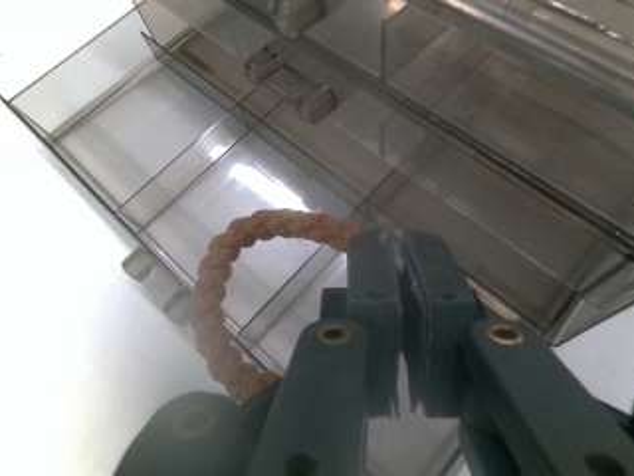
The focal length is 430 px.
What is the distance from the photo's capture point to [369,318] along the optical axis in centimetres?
7.1

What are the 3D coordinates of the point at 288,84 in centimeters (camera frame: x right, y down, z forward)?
(-0.9, -5.0, 14.0)

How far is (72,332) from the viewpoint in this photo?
0.567 ft

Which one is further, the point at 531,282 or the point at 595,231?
the point at 531,282

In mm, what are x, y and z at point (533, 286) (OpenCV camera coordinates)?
(78, 18, 149)

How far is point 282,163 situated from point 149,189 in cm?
5.9

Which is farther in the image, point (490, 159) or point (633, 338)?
point (633, 338)

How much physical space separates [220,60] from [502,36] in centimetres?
16.6

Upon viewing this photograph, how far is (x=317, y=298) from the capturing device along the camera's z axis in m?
0.163

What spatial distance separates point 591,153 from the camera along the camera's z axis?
78mm

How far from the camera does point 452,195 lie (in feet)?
0.409

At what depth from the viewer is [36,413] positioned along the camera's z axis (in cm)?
16.2

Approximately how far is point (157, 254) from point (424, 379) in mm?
139

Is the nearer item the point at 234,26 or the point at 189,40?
the point at 234,26

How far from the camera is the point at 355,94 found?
125 mm

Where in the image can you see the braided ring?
[222,260]

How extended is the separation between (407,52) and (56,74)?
214 mm

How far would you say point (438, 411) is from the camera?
7.1cm
